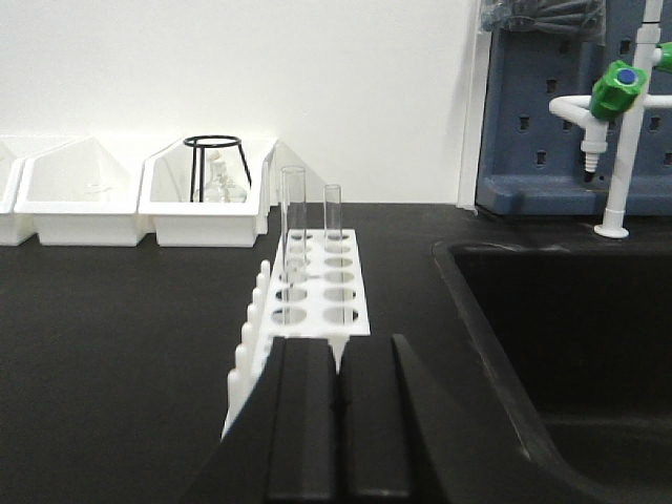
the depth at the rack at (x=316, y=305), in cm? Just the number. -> 35.6
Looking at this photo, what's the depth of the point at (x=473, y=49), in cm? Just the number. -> 82.1
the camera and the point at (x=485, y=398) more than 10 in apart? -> Yes
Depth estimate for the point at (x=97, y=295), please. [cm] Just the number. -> 57.3
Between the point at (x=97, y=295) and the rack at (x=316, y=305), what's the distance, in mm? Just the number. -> 329
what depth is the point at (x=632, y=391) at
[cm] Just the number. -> 76.4
